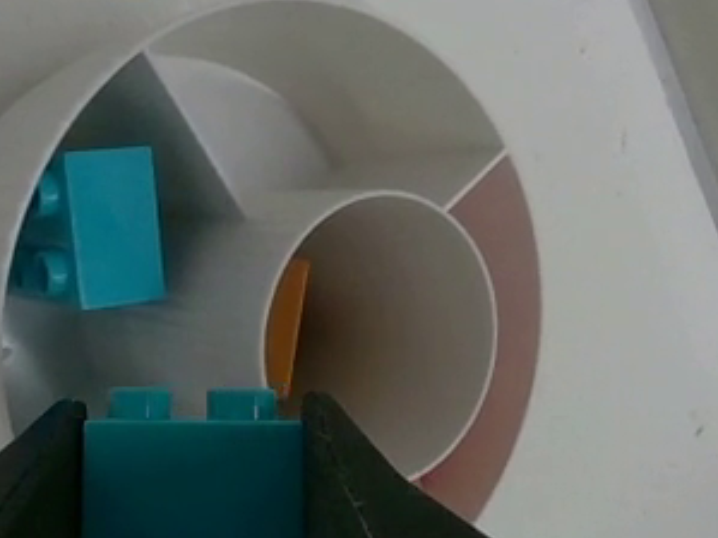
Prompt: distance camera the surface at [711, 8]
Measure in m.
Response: 0.457

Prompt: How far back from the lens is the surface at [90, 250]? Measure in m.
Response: 0.184

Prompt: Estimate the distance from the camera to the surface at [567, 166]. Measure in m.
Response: 0.410

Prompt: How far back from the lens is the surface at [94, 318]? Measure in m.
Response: 0.233

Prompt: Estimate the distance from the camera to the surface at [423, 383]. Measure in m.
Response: 0.224

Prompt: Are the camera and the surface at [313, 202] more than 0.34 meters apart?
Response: no

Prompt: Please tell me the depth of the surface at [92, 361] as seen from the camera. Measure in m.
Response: 0.241

